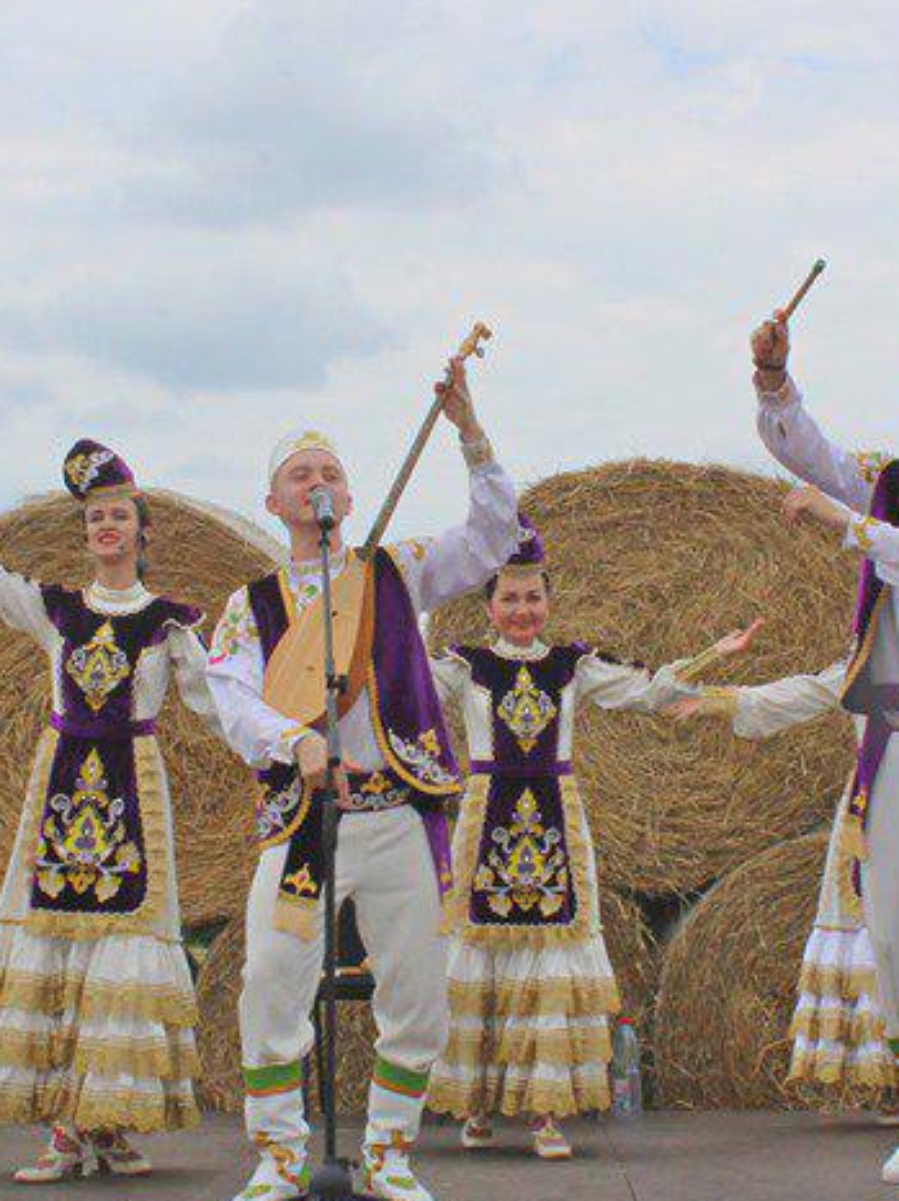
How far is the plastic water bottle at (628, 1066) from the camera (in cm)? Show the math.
Edges: (626, 1014), (628, 1119)
Real size: about 31.0 cm
Apparent size = sqrt((628 - 626)^2 + (1119 - 1014)^2) = 105 px
Focal length: about 2120 px
Depth = focal length * real size / apparent size = 2120 * 31.0 / 105 = 625.9 cm
